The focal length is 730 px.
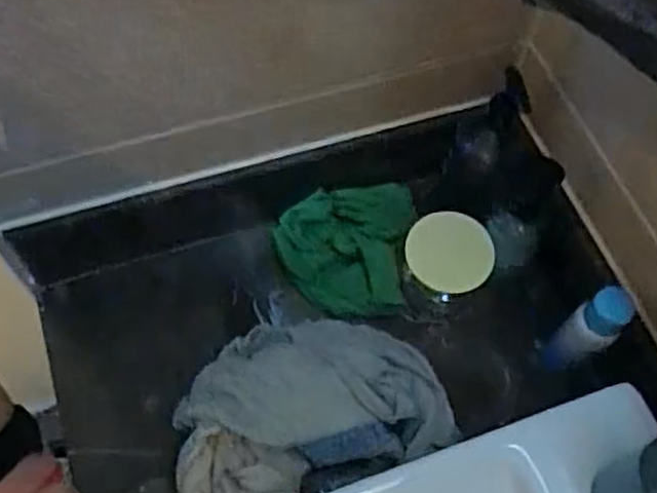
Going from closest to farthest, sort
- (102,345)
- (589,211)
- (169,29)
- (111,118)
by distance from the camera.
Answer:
(169,29) → (111,118) → (589,211) → (102,345)

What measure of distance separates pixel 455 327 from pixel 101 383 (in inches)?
13.92

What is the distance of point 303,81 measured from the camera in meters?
0.642

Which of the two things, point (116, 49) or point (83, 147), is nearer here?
point (116, 49)

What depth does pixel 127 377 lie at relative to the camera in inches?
28.27

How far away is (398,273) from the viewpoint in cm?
72.9

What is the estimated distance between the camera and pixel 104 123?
0.601 meters

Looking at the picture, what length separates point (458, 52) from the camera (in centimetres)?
69.3

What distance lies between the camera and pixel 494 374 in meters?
0.742

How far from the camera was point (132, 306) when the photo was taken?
29.74 inches

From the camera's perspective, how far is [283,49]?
0.597 m

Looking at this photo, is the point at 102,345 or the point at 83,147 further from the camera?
the point at 102,345

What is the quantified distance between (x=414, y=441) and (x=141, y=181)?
1.129 ft

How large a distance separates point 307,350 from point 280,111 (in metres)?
0.220

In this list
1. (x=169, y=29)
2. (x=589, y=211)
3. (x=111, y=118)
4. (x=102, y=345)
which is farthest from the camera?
(x=102, y=345)

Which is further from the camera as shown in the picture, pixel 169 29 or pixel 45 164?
pixel 45 164

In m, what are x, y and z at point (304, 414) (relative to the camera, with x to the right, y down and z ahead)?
(-0.020, 0.143, 0.625)

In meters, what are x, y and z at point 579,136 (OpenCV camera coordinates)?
(0.255, -0.112, 0.734)

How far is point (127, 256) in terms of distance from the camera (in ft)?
2.520

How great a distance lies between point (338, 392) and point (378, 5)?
1.085 feet

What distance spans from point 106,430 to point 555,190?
1.560ft

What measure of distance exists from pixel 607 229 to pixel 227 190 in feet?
1.212

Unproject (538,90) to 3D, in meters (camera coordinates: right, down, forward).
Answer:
(0.211, -0.156, 0.727)
